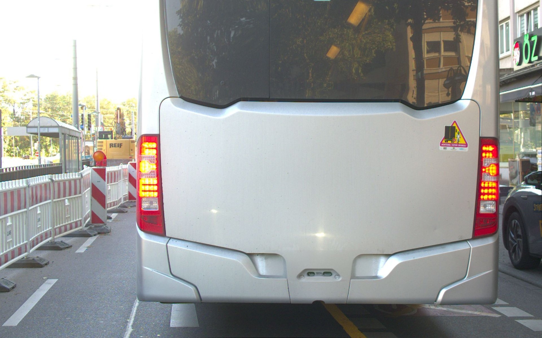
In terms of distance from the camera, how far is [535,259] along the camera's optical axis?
1166 centimetres

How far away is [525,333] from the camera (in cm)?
824

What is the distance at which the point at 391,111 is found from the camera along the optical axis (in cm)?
645

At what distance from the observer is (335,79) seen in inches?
255

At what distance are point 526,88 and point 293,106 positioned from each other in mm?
21284

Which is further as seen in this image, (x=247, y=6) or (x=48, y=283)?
(x=48, y=283)

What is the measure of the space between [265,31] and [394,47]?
87cm

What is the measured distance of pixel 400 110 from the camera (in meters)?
6.42

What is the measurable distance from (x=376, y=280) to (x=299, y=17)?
1835 mm

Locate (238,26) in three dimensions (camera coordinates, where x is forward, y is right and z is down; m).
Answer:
(6.44, -0.20, -0.92)

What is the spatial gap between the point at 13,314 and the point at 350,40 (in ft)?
14.1

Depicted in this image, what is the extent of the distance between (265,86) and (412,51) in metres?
1.01

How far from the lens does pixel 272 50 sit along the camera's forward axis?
21.2 feet

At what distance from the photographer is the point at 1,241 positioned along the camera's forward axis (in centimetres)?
1050

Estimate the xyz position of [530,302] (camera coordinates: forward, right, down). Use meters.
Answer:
(9.84, 2.65, 1.39)

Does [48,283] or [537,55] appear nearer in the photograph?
[48,283]

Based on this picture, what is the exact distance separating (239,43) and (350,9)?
2.57ft

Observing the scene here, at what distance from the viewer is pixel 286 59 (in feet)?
21.2

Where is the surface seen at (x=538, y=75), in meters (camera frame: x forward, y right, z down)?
(25.81, 7.19, -2.40)

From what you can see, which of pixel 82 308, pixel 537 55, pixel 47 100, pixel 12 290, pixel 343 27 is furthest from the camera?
pixel 47 100

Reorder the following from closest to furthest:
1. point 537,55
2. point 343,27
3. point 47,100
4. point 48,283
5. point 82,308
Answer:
point 343,27
point 82,308
point 48,283
point 537,55
point 47,100

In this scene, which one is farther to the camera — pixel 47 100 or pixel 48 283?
pixel 47 100

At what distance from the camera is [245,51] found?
6.46m
